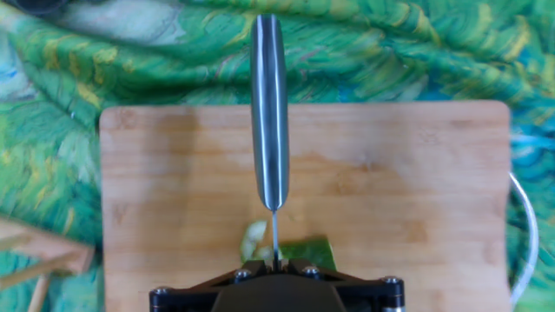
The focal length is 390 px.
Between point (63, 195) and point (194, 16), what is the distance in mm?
189

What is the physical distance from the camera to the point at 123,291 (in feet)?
1.064

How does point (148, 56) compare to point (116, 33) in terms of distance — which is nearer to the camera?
point (148, 56)

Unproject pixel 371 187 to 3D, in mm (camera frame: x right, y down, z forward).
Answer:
(78, 26, 326)

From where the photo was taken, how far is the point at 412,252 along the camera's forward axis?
1.071 feet

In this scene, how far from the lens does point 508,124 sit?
32.9cm

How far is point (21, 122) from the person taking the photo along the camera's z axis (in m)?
0.338

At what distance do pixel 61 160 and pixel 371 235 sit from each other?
0.271 metres

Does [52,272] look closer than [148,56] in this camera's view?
No

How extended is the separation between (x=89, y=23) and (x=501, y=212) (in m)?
0.382

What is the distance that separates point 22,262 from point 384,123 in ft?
1.077

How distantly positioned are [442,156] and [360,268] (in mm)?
116

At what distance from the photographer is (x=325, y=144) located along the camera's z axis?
326 millimetres

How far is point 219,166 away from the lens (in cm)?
32.5

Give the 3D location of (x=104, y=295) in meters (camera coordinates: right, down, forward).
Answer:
(-0.147, 0.119, 0.335)

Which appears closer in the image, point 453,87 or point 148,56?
point 148,56

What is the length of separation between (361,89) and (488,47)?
118 mm

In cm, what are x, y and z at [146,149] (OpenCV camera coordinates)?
(-10.8, -0.6, 32.4)

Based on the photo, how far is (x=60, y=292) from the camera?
33.6 cm

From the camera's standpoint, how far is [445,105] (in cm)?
32.9

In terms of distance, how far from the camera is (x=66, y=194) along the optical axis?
13.31 inches
